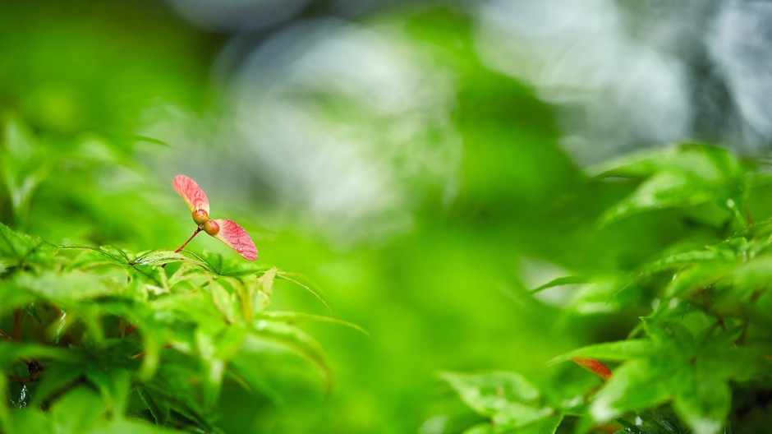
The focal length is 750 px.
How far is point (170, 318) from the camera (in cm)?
18.3
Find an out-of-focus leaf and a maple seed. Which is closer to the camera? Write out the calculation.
Out-of-focus leaf: at (679, 181), depth: about 24.3 cm
Maple seed: at (213, 225), depth: about 21.5 cm
Depths: 21.5 < 24.3
Closer: maple seed
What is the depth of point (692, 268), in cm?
18.8
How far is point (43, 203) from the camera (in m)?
0.303
